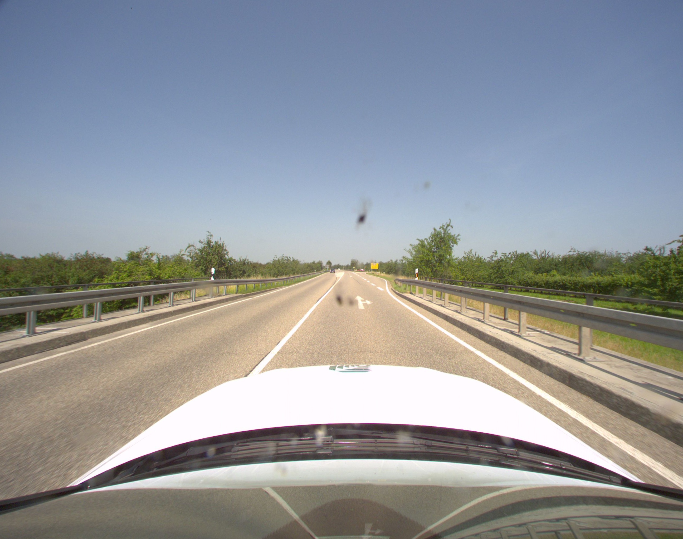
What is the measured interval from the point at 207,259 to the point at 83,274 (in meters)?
11.7

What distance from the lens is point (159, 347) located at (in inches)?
196

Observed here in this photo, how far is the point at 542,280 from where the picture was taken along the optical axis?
3874cm

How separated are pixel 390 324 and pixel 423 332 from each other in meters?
1.03

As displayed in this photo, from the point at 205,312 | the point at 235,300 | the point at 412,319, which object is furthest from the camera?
the point at 235,300

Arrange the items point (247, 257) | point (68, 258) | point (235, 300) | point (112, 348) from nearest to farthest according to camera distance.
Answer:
point (112, 348), point (235, 300), point (68, 258), point (247, 257)

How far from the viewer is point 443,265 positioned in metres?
24.1

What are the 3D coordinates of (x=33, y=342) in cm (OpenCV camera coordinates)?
(-573, 134, 468)

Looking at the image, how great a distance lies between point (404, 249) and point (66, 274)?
36.1m

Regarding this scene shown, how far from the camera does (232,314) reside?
8.52 meters

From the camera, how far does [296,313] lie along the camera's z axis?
8.53 metres

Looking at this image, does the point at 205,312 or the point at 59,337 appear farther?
the point at 205,312

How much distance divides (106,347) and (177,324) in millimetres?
1975

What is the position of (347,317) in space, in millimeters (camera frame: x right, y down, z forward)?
(40, 1505, 7865)

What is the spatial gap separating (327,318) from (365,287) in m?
12.4

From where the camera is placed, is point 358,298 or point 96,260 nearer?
point 358,298

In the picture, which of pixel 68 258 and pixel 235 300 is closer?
pixel 235 300

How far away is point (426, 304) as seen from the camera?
372 inches

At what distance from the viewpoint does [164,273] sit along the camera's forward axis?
744 inches

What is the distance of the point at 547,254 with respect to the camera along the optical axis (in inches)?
2423

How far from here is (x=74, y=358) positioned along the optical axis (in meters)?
4.41

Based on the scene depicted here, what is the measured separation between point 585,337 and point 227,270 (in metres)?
31.7

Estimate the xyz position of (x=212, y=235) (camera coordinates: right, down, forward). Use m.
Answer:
(-15.39, -3.67, 29.46)
